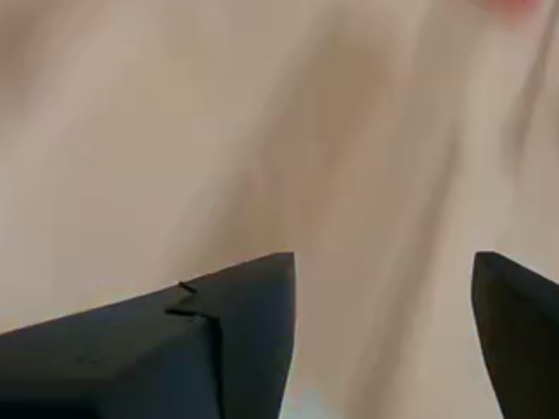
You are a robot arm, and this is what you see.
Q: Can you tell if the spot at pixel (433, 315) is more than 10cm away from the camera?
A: yes
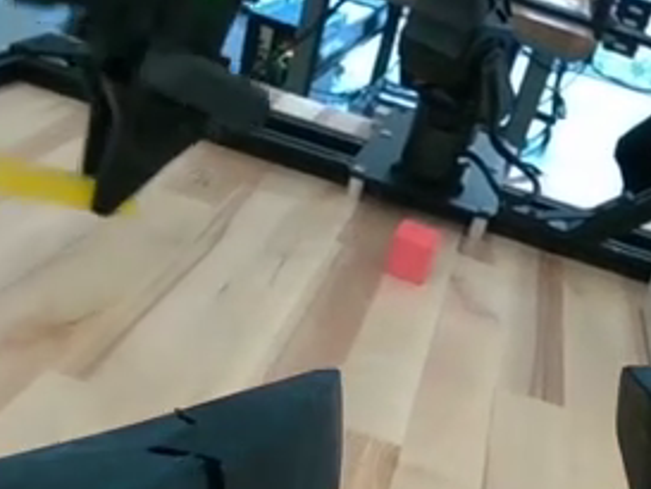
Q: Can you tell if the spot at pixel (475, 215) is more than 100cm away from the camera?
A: no
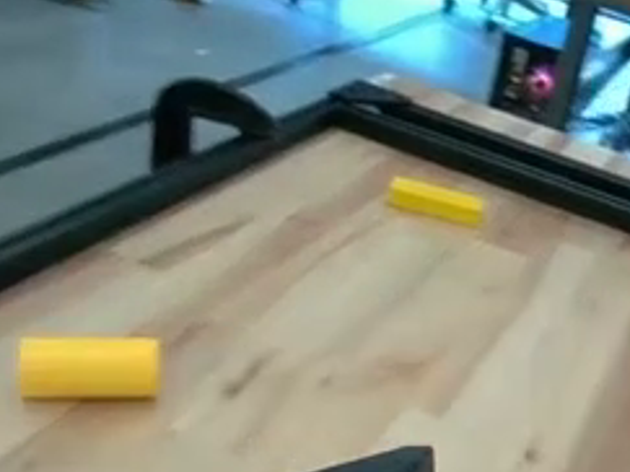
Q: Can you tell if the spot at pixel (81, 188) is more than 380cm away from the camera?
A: no
